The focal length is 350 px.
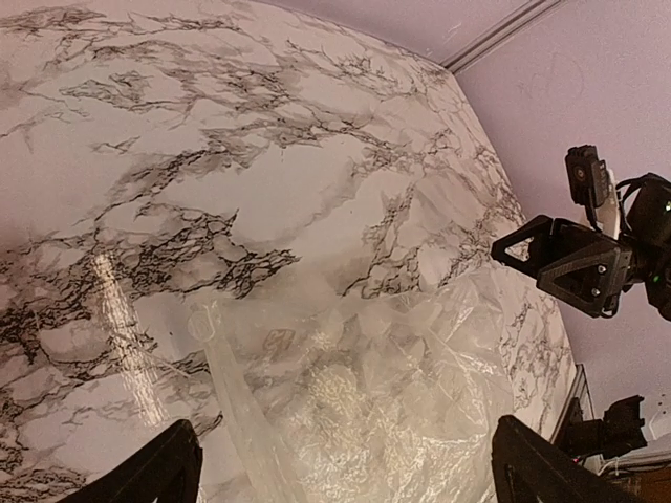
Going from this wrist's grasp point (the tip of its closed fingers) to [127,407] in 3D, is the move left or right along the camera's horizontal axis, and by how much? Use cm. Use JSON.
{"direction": "left", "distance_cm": 11.7}

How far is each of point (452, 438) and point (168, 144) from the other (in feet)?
1.162

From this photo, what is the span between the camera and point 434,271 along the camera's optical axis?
0.367m

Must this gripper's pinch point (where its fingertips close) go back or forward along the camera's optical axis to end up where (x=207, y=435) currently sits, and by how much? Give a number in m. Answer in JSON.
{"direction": "forward", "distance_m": 0.085}

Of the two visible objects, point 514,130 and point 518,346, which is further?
point 514,130

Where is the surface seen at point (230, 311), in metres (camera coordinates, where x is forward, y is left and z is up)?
(0.215, 0.071, -0.034)

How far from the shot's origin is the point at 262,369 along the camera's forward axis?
21.6 centimetres

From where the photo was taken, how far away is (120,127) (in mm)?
200

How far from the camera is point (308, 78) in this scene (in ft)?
1.137

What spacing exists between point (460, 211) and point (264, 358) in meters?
0.340

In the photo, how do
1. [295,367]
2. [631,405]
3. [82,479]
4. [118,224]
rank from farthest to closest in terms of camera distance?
1. [631,405]
2. [295,367]
3. [118,224]
4. [82,479]

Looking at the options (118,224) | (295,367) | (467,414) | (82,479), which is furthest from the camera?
(467,414)

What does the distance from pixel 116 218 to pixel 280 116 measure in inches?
6.92

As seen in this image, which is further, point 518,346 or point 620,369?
point 620,369

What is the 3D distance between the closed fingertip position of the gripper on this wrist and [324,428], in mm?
150

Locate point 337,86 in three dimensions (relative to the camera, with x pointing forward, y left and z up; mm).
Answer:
(375, 6, 198)

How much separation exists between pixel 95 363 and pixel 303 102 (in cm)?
29.0

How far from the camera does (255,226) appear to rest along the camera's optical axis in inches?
9.77

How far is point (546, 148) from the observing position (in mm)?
608

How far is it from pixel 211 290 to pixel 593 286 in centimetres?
29.8

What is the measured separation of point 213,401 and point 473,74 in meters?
0.784

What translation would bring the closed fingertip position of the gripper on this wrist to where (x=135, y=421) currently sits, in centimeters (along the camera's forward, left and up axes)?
(6.3, 11.3, -3.5)

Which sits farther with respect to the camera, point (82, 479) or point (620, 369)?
point (620, 369)

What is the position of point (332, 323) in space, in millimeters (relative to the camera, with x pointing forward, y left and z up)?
(263, 7, -49)

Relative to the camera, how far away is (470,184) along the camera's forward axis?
0.506m

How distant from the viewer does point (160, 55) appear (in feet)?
0.778

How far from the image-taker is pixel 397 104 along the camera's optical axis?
1.474 feet
